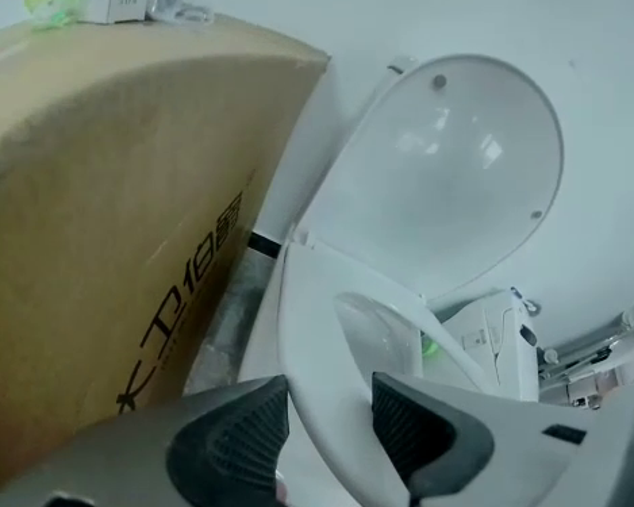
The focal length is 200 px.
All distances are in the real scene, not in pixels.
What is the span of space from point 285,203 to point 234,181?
0.37m

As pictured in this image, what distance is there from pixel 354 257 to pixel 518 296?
0.85m

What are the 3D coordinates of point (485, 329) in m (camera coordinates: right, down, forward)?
(0.655, 0.280, 0.611)

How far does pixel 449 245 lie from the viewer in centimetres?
32.3

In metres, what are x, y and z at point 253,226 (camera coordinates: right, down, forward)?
(-0.206, -0.090, 0.659)

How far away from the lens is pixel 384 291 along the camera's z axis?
0.38 m

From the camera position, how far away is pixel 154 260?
139 mm

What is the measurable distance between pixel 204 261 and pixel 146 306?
13.3 cm

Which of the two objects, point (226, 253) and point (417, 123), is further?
point (226, 253)

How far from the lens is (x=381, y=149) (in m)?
0.24

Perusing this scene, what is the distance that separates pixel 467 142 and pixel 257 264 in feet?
2.35

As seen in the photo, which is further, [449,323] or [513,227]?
[449,323]

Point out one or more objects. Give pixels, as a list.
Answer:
- seat [304,323]

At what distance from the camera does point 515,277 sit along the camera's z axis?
2.114 feet

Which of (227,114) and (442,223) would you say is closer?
(227,114)

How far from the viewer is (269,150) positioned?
13.83 inches

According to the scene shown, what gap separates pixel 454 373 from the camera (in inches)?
25.09

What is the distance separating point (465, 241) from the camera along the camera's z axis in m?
0.31
